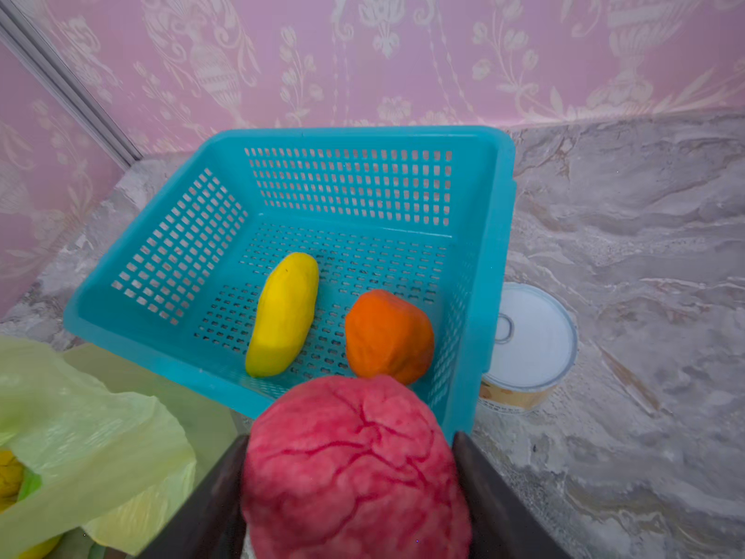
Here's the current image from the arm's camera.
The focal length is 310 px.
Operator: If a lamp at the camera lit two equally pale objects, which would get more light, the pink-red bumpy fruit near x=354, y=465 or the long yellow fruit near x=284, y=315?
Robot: The pink-red bumpy fruit
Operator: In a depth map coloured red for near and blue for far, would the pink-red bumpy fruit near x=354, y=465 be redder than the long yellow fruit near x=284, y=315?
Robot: Yes
